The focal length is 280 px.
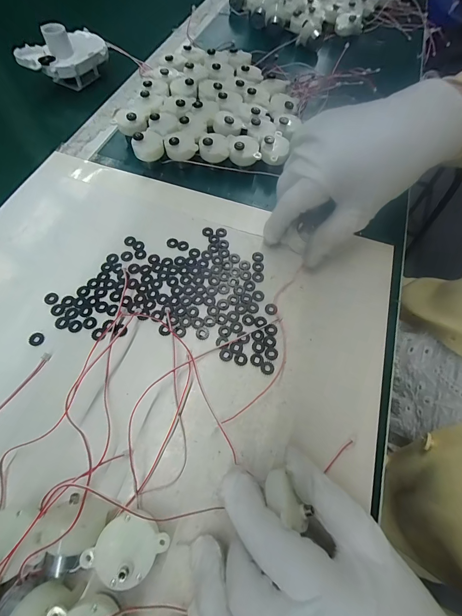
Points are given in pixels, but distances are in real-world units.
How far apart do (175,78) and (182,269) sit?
271mm

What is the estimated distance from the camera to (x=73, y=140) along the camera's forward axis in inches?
12.90

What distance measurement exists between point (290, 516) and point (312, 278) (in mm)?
183

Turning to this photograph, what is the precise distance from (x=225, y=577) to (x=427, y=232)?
1217mm

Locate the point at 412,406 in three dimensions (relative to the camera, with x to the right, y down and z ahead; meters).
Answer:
(0.159, 0.086, 0.247)

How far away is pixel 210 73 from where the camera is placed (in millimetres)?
355

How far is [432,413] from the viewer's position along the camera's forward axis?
22.2 cm

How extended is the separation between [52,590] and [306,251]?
0.276 metres

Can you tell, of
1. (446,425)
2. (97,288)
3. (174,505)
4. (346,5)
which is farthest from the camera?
(346,5)

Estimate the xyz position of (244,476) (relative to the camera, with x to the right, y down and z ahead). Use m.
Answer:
(0.008, 0.102, 0.171)

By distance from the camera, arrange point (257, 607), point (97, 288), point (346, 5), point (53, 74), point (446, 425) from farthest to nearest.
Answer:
point (346, 5), point (53, 74), point (97, 288), point (446, 425), point (257, 607)

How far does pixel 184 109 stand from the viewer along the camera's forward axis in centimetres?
32.2

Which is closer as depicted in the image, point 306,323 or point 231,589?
point 231,589

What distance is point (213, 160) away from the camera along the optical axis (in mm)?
305

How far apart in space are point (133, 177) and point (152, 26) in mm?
1259

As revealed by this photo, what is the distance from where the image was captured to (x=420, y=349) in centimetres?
25.5

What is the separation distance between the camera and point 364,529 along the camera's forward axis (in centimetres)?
15.6

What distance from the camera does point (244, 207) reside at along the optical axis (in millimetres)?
298

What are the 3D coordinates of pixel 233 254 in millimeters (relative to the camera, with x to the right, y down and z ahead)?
(2, -51, 269)

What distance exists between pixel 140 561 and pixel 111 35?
5.293ft

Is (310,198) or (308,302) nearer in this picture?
(310,198)

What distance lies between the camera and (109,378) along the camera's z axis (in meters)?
0.214

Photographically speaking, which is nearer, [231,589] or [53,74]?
[231,589]
